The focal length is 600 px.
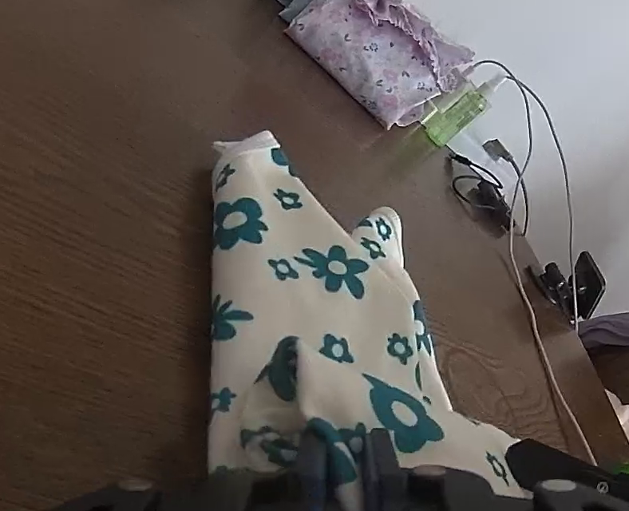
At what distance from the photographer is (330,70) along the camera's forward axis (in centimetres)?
59.2

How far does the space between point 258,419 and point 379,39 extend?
486mm

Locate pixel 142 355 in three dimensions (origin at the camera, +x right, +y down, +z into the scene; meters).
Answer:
(-0.058, 0.033, 0.192)

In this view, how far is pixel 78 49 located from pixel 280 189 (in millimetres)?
136

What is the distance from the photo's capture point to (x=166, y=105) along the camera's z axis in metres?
0.314

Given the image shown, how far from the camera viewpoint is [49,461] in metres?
0.142

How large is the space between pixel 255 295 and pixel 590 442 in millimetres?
391

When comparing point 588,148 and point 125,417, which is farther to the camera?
point 588,148

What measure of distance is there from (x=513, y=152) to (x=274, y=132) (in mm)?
674

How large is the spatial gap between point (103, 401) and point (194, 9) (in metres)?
0.373

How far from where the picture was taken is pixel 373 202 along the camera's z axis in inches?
17.50

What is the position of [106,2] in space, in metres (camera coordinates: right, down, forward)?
(-0.135, -0.165, 0.346)

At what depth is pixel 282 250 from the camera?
0.245m

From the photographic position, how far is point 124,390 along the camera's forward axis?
0.177 m

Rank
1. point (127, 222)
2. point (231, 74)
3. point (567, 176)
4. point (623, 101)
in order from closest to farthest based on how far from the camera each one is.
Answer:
point (127, 222) → point (231, 74) → point (623, 101) → point (567, 176)

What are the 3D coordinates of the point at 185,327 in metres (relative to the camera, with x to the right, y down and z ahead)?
(-0.048, 0.026, 0.215)

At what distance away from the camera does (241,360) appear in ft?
0.663

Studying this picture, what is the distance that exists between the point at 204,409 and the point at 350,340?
0.066 metres

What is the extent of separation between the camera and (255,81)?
43.6 centimetres

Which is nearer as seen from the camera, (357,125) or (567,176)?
(357,125)

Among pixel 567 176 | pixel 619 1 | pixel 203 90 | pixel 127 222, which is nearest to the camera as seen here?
pixel 127 222

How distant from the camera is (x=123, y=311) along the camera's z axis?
0.651 ft

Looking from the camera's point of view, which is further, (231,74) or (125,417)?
(231,74)
